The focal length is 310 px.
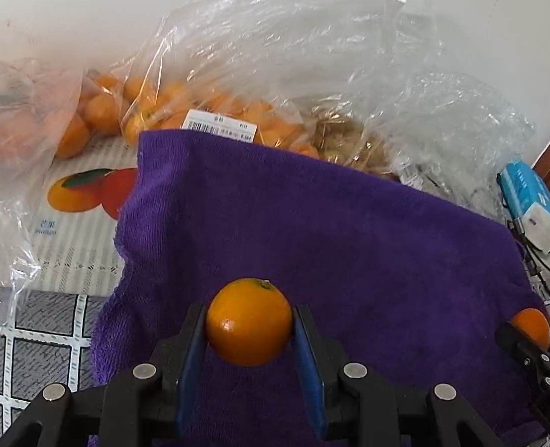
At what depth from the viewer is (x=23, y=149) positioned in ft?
0.44

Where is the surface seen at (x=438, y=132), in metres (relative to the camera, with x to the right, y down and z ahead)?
(0.181, -0.100, 0.292)

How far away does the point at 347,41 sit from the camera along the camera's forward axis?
0.798 feet

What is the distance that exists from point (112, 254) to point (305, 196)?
138 millimetres

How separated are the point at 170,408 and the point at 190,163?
0.499 feet

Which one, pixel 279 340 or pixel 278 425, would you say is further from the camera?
pixel 278 425

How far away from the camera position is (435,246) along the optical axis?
24.9 cm

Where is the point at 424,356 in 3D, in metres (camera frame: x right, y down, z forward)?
(0.105, 0.090, 0.179)

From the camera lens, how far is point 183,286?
159 millimetres

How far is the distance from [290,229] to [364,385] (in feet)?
0.49

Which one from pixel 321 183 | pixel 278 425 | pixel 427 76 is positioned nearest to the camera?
pixel 278 425

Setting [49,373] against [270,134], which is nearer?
[49,373]

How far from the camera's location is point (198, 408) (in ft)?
0.41

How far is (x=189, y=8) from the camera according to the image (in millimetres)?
195

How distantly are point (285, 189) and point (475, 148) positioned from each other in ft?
0.88

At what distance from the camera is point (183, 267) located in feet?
0.53

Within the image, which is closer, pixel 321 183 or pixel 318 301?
pixel 318 301

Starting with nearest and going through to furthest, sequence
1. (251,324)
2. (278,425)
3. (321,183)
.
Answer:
(251,324) < (278,425) < (321,183)

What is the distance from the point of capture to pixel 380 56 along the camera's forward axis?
256 mm

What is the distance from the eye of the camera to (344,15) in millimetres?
220

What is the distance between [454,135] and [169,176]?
30.6 centimetres

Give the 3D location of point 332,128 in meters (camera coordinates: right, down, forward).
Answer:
(0.054, -0.087, 0.268)

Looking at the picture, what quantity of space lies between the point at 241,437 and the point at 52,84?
26.6cm
